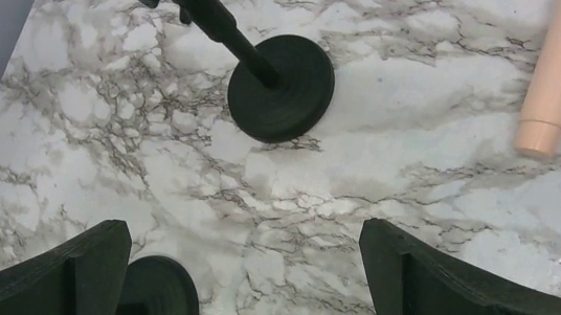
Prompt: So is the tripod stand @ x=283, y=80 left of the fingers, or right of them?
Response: Right

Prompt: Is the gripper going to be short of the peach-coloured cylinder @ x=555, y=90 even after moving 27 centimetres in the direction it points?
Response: No

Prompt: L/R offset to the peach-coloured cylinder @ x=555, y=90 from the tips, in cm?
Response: 21.1 centimetres to the right

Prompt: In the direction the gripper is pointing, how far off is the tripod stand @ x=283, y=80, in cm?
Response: 24.3 centimetres

